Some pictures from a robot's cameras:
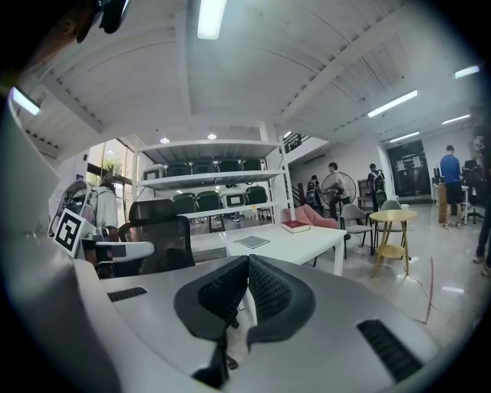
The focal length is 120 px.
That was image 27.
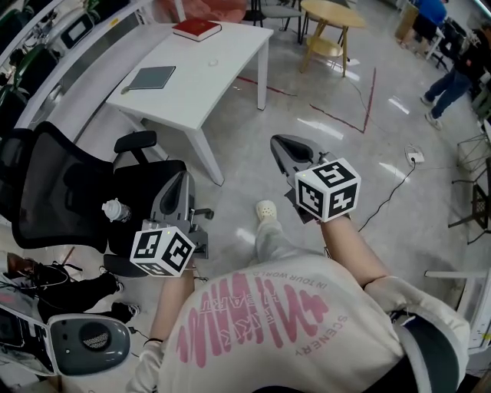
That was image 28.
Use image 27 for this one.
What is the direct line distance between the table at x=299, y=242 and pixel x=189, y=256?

2.8 ft.

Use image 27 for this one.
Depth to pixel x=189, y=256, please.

2.7 ft.

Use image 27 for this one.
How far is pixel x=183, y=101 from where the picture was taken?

4.4 ft.

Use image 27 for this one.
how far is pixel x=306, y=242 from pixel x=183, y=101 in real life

7.5 ft.

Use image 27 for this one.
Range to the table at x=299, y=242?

2.3 ft.

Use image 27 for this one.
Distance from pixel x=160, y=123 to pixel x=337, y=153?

18.3 ft.

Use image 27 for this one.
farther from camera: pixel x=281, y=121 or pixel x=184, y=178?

Pixel x=281, y=121.

